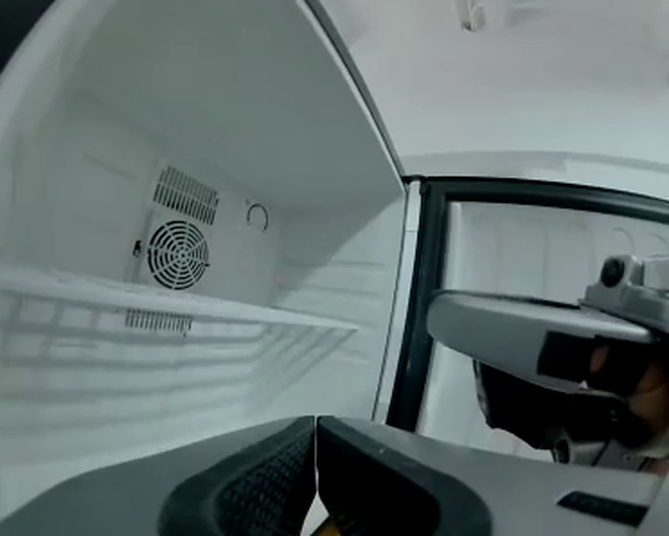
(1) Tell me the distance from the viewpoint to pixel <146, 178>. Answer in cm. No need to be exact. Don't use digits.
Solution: twenty-seven centimetres
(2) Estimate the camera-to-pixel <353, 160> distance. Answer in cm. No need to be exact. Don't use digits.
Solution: thirty-six centimetres
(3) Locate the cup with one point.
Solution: cup not found
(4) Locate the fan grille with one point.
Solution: <177, 252>
